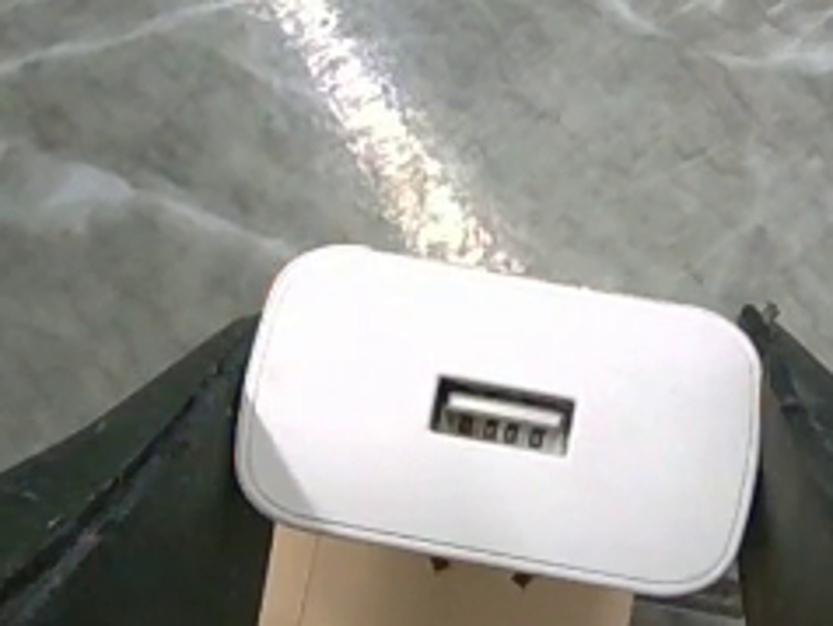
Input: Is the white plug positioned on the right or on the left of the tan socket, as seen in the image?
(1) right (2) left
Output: 1
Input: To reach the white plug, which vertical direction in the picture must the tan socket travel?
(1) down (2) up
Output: 2
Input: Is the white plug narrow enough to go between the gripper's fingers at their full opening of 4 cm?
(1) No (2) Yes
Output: 2
